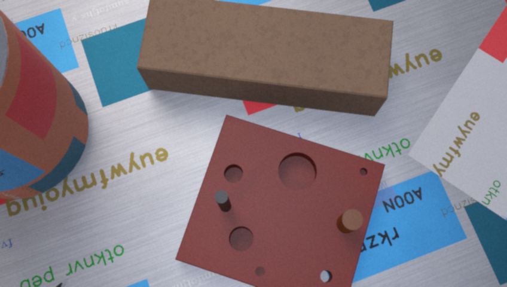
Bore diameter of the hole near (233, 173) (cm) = 1.0
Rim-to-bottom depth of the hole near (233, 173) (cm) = 0.9
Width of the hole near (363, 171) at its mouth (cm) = 0.4
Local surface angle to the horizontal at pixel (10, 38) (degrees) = 90
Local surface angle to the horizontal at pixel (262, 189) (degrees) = 0
